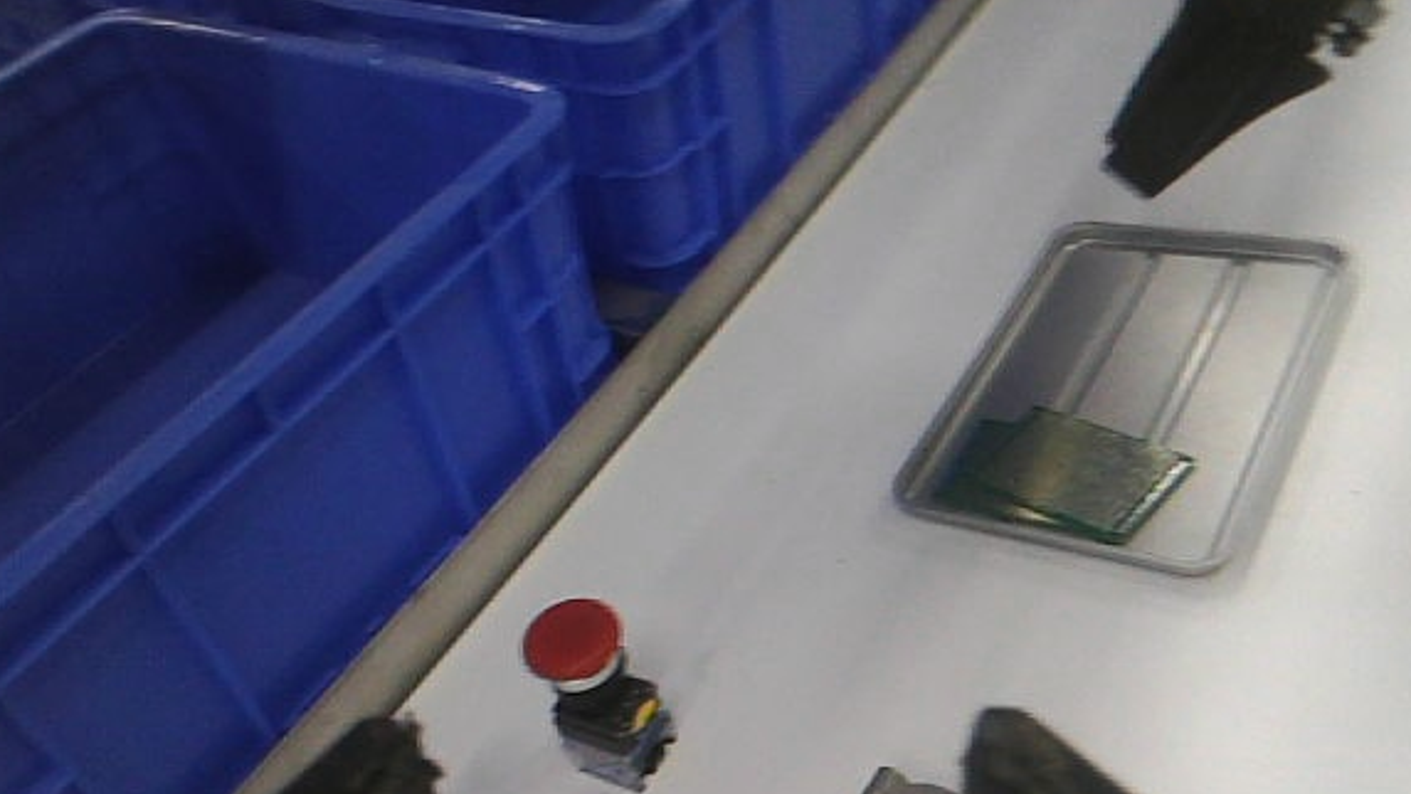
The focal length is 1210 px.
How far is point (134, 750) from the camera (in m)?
0.42
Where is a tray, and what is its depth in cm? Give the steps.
Pixel: (1185, 341)
Edge pixels: (986, 350), (1304, 420)
Size in the image = √((1304 − 986)² + (420 − 350)²) = 326 px
Real size ≈ 14.0 cm
Depth = focal length × real size / size in the image = 1210 × 14.0 / 326 = 52.0 cm
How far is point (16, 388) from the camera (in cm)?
62.8
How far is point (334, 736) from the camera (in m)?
0.48
